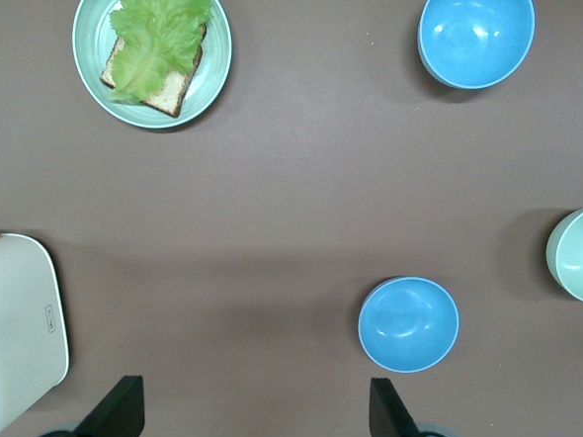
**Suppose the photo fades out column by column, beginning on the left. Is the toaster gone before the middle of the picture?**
Yes

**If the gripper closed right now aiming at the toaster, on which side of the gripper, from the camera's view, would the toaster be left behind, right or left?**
Left

